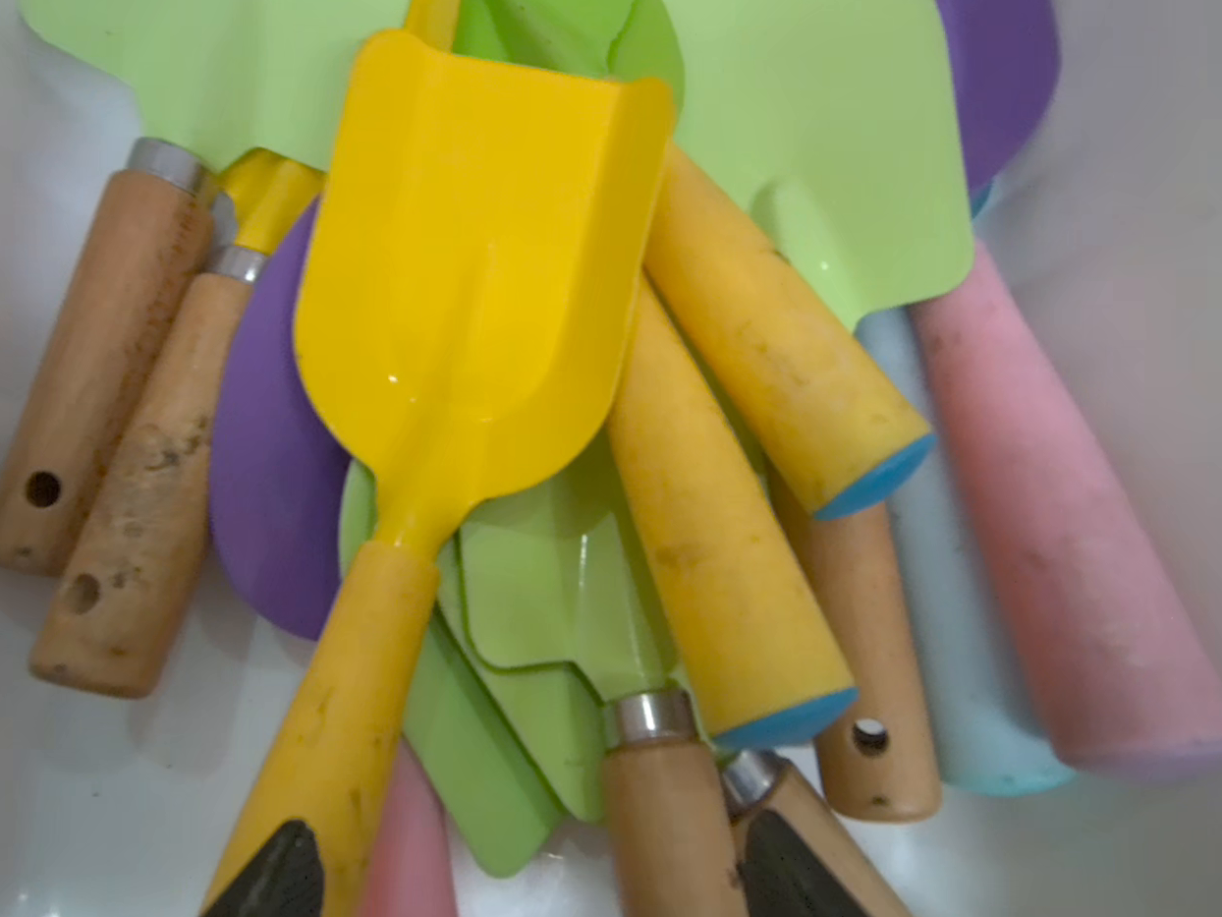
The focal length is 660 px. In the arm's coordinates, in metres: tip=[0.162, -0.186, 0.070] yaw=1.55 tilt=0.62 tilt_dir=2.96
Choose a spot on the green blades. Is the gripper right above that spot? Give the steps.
Green blades: pixel (553, 584)
Spot straight below the gripper: (509, 766)
Error right in the picture: about 0.009 m
Error up in the picture: about 0.034 m
Picture right, in the arm's axes = (cos(yaw), sin(yaw)) = (cos(1.55), sin(1.55)) = (0.021, 1.000)
Picture up, in the arm's axes = (-sin(yaw), cos(yaw)) = (-1.000, 0.021)
Move = error right * picture right + error up * picture up = 0.009 * (0.021, 1.000) + 0.034 * (-1.000, 0.021) = (-0.034, 0.010) m
Goal = tip + move = (0.162, -0.186) + (-0.034, 0.010) = (0.128, -0.176) m
Distance to move = sqrt((-0.034)^2 + 0.010^2) = 0.035 m
Lined up (within 0.02 m)? 0.035 >= 0.02, so no
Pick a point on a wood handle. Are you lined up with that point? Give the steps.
Wood handle: pixel (676, 888)
Spot straight below the gripper: (509, 766)
Error right in the picture: about 0.028 m
Error up in the picture: about -0.015 m
Picture right, in the arm's axes = (cos(yaw), sin(yaw)) = (cos(1.55), sin(1.55)) = (0.021, 1.000)
Picture up, in the arm's axes = (-sin(yaw), cos(yaw)) = (-1.000, 0.021)
Move = error right * picture right + error up * picture up = 0.028 * (0.021, 1.000) + (-0.015) * (-1.000, 0.021) = (0.016, 0.028) m
Goal = tip + move = (0.162, -0.186) + (0.016, 0.028) = (0.178, -0.158) m
Distance to move = sqrt(0.016^2 + 0.028^2) = 0.032 m
Lined up (within 0.02 m)? 0.032 >= 0.02, so no
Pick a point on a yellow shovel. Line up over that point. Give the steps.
Yellow shovel: pixel (481, 277)
Spot straight below the gripper: (509, 766)
Error right in the picture: about -0.008 m
Error up in the picture: about 0.088 m
Picture right, in the arm's axes = (cos(yaw), sin(yaw)) = (cos(1.55), sin(1.55)) = (0.021, 1.000)
Picture up, in the arm's axes = (-sin(yaw), cos(yaw)) = (-1.000, 0.021)
Move = error right * picture right + error up * picture up = -0.008 * (0.021, 1.000) + 0.088 * (-1.000, 0.021) = (-0.088, -0.006) m
Goal = tip + move = (0.162, -0.186) + (-0.088, -0.006) = (0.074, -0.192) m
Distance to move = sqrt((-0.088)^2 + (-0.006)^2) = 0.088 m
Lined up to begin with (within 0.02 m)? 0.088 >= 0.02, so no
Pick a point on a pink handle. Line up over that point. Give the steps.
Pink handle: pixel (411, 888)
Spot straight below the gripper: (509, 766)
Error right in the picture: about -0.019 m
Error up in the picture: about -0.017 m
Picture right, in the arm's axes = (cos(yaw), sin(yaw)) = (cos(1.55), sin(1.55)) = (0.021, 1.000)
Picture up, in the arm's axes = (-sin(yaw), cos(yaw)) = (-1.000, 0.021)
Move = error right * picture right + error up * picture up = -0.019 * (0.021, 1.000) + (-0.017) * (-1.000, 0.021) = (0.017, -0.019) m
Goal = tip + move = (0.162, -0.186) + (0.017, -0.019) = (0.179, -0.205) m
Distance to move = sqrt(0.017^2 + (-0.019)^2) = 0.025 m
Lined up to begin with (within 0.02 m)? 0.025 >= 0.02, so no
